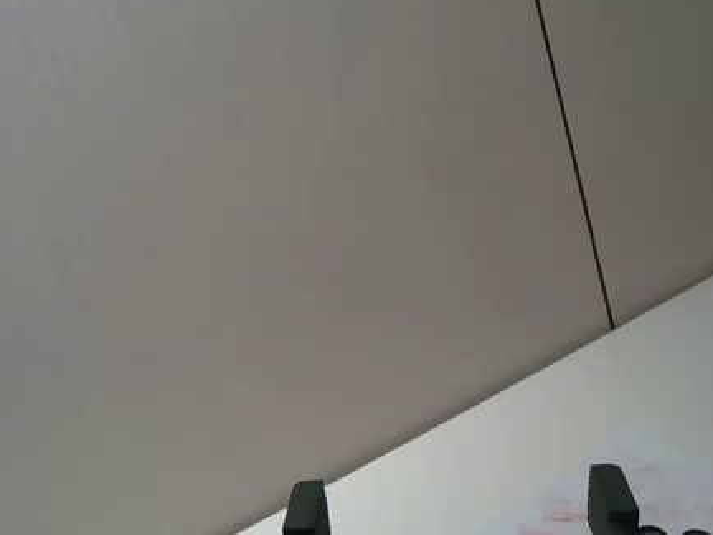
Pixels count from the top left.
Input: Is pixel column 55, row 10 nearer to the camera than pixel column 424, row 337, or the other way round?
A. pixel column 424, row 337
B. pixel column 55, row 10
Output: B. pixel column 55, row 10
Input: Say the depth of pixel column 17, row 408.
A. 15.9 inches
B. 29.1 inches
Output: A. 15.9 inches
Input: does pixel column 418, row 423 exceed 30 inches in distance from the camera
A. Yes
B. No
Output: B. No
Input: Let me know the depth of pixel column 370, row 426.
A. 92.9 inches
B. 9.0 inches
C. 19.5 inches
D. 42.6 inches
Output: C. 19.5 inches
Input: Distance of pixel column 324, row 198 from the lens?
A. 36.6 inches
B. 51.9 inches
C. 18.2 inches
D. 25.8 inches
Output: C. 18.2 inches
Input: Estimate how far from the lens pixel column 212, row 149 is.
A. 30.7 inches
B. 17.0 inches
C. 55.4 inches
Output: B. 17.0 inches
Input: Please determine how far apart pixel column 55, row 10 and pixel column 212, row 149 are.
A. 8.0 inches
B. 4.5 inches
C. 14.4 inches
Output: B. 4.5 inches
